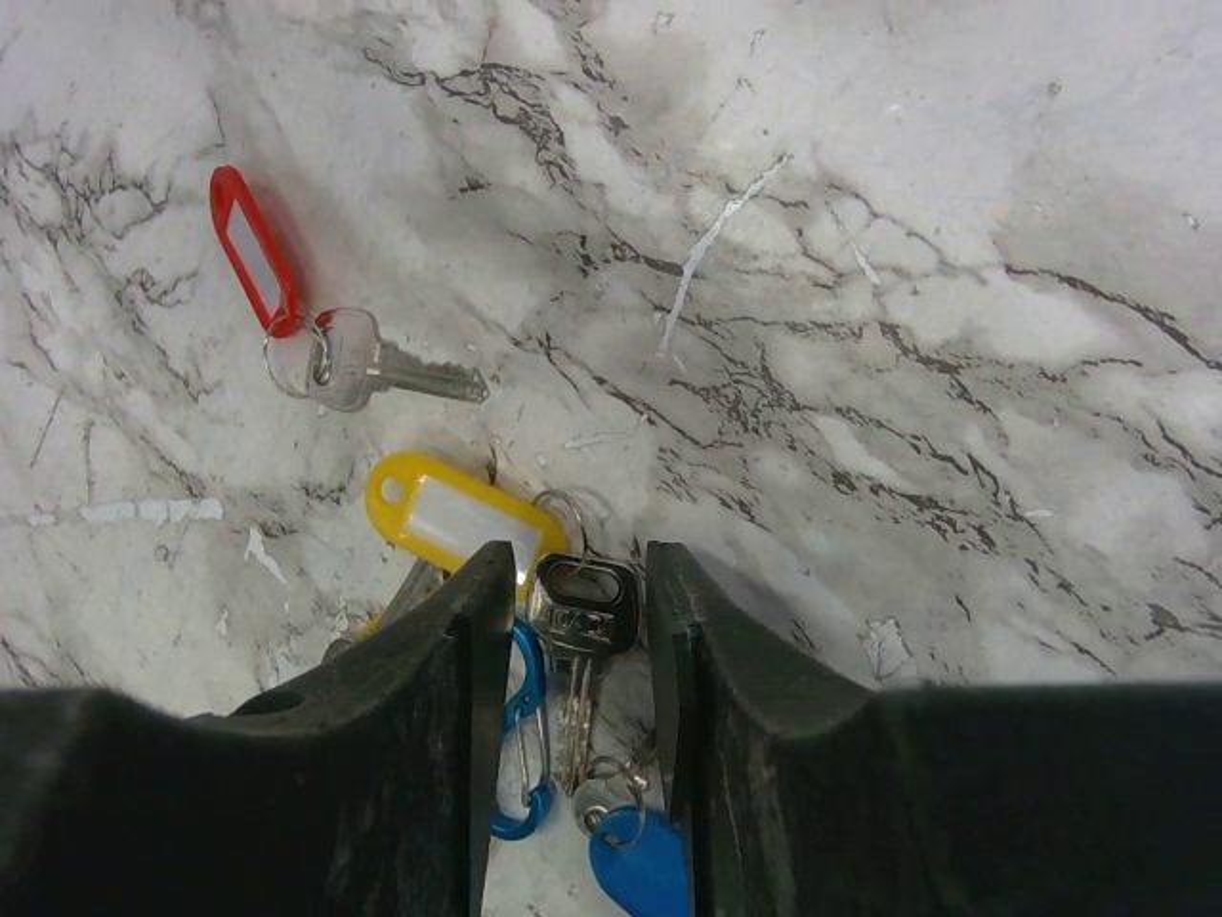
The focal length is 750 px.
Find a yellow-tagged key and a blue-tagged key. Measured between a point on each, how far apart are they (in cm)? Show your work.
Yellow-tagged key: at (434, 511), depth: about 16.6 cm
Blue-tagged key: at (642, 877), depth: about 15.4 cm
Difference across the image: about 8.8 cm
Depth difference = 16.6 - 15.4 = 1.2 cm
Distance = sqrt(difference across the image^2 + depth difference^2) = sqrt(8.8^2 + 1.2^2) = 8.9 cm
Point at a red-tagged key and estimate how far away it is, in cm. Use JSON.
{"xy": [260, 266], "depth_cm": 19.2}
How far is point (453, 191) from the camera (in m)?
0.172
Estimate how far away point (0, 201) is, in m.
0.242
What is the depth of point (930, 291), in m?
0.132
